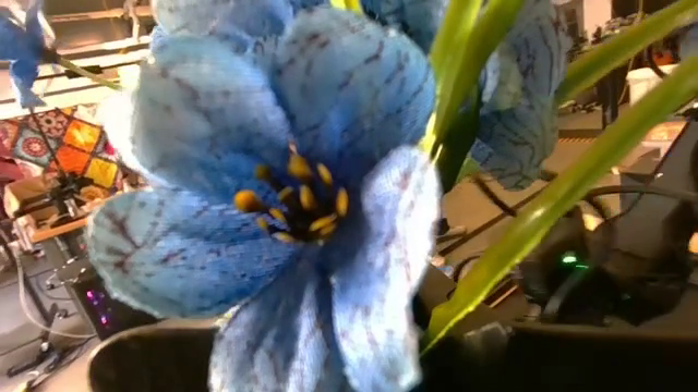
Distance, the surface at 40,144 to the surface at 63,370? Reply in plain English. Measured in 3D, the distance from the surface at 40,144 to the surface at 63,370 is 236 cm.
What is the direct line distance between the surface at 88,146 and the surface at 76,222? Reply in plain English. In the real scene, the surface at 88,146 and the surface at 76,222 are separated by 158 cm, point to point.
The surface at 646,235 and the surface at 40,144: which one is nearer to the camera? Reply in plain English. Comparing the surface at 646,235 with the surface at 40,144, the nearer to the camera is the surface at 646,235.
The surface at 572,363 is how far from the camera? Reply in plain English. The surface at 572,363 appears at a camera distance of 4 cm.
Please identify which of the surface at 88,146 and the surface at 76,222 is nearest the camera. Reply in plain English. Of the surface at 88,146 and the surface at 76,222, the shallower in depth is the surface at 76,222.
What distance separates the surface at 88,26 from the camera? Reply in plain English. The image puts the surface at 88,26 at a depth of 401 cm.
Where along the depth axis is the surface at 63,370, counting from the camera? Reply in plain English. The depth of the surface at 63,370 is 225 cm.
